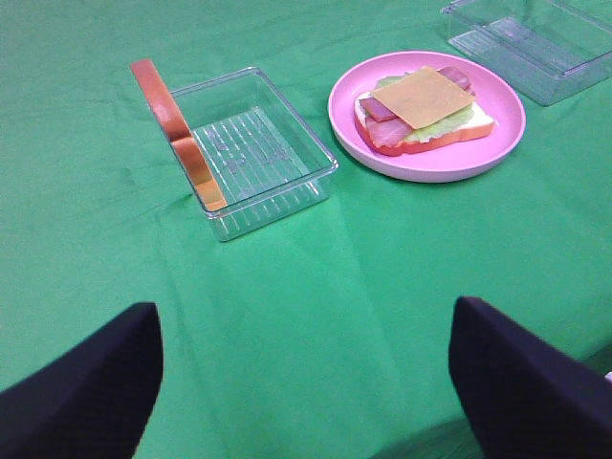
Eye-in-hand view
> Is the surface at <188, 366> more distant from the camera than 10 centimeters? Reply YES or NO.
YES.
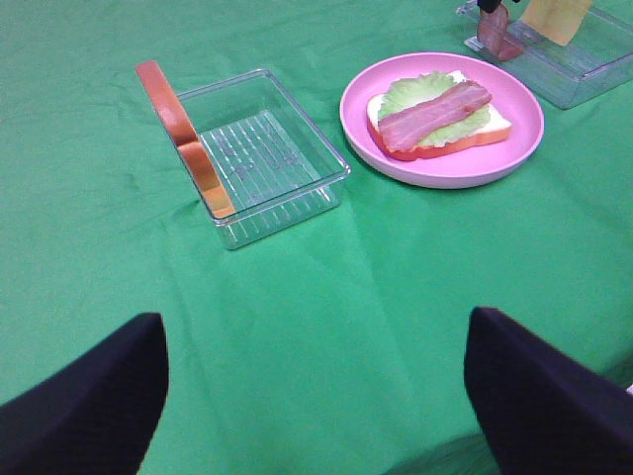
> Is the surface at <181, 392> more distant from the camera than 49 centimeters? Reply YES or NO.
NO.
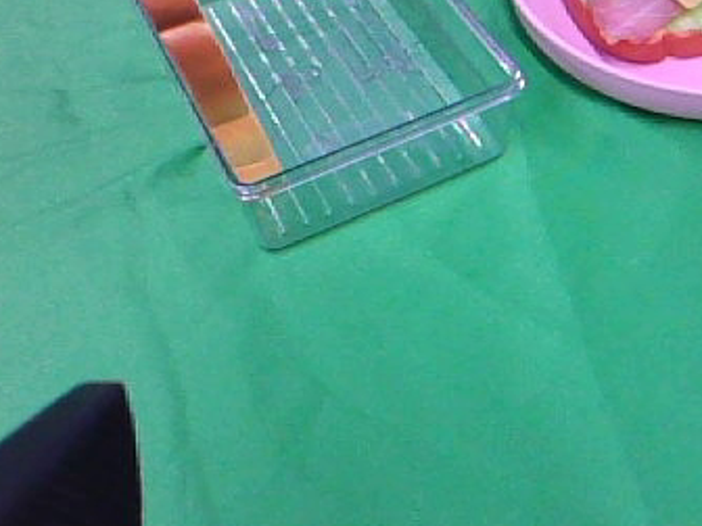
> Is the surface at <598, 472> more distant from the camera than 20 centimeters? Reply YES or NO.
YES.
